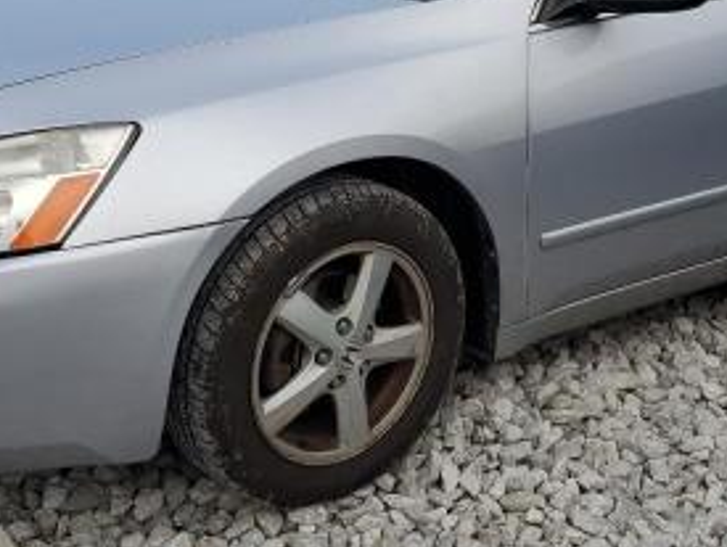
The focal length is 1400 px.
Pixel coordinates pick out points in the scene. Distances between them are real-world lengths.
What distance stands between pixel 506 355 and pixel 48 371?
1.17 meters

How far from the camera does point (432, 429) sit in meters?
3.41

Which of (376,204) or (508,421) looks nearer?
(376,204)

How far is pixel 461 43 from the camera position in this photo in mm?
3017

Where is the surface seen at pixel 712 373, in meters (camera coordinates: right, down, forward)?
(0.94, 0.27, 3.77)

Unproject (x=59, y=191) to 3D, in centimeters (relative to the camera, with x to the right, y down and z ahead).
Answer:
(-55, -15, 256)

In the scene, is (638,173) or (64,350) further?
(638,173)

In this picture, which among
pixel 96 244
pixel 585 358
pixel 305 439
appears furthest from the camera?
pixel 585 358

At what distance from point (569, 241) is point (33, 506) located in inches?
52.4

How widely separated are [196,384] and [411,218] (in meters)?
0.57

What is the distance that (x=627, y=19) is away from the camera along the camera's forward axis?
10.7 feet

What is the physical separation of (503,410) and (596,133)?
747mm

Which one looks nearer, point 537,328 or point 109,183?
point 109,183

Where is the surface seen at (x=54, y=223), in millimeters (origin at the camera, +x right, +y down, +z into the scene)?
(-554, -92, 2543)

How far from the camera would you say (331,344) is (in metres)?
2.92

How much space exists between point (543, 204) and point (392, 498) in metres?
0.74

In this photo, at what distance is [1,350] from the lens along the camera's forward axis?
254cm

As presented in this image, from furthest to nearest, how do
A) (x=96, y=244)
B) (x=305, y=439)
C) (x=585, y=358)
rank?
(x=585, y=358), (x=305, y=439), (x=96, y=244)

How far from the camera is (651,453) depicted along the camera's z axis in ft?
11.1

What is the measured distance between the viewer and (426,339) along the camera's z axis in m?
3.09

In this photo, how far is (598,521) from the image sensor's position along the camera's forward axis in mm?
3103

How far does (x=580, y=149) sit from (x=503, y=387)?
0.73 meters

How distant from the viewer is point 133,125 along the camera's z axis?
264 centimetres
